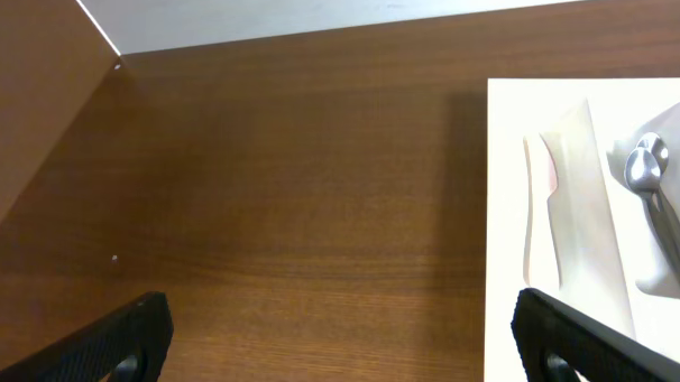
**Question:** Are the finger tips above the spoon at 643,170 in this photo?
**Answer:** no

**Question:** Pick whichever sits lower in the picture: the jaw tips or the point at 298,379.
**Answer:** the point at 298,379

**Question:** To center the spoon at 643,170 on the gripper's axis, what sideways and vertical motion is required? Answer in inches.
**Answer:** 11 in to the right; 3 in down

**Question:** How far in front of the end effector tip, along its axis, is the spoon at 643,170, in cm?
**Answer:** 24 cm

